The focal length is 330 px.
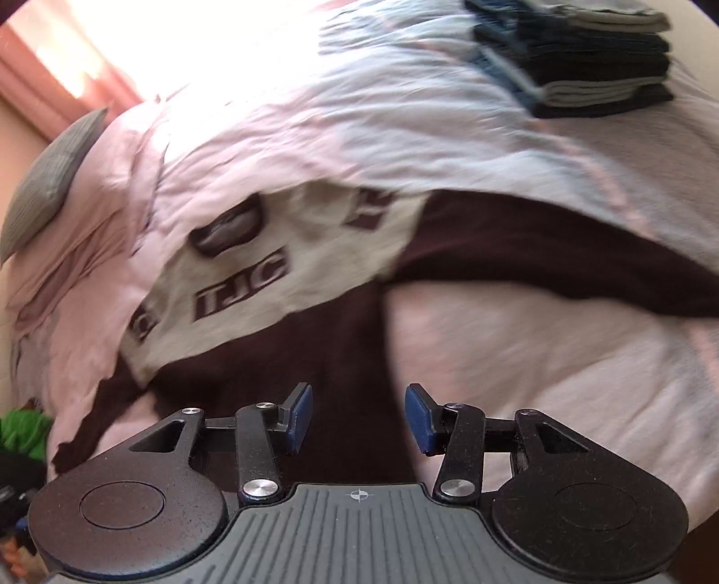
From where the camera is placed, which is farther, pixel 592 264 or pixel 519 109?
pixel 519 109

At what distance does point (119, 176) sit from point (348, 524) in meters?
0.787

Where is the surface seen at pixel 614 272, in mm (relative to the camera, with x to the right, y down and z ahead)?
(247, -39, 254)

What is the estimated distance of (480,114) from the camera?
40.7 centimetres

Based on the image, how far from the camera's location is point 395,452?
272mm

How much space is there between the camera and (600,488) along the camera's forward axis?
4.9 centimetres

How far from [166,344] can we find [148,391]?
78 mm

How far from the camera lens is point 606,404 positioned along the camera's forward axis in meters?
0.228

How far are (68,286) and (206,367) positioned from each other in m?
0.673

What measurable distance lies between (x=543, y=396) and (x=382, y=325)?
0.545 feet

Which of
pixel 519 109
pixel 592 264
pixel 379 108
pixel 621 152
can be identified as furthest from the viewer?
pixel 379 108

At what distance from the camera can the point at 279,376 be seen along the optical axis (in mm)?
335

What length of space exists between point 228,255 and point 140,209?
1.183 feet

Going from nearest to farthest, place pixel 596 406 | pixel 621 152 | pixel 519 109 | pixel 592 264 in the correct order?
pixel 596 406
pixel 592 264
pixel 621 152
pixel 519 109

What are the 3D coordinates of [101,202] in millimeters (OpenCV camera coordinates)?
(-545, -236, 542)

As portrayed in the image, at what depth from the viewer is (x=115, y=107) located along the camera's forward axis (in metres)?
1.166

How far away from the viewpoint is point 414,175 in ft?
1.329

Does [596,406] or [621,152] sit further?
[621,152]

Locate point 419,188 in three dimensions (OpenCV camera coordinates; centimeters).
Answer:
(7.7, -15.2, 38.9)

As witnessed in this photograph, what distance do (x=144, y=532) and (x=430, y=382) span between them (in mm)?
279

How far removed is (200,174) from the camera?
24.01 inches

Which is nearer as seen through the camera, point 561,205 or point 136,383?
point 561,205

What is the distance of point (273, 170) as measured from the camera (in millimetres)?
510
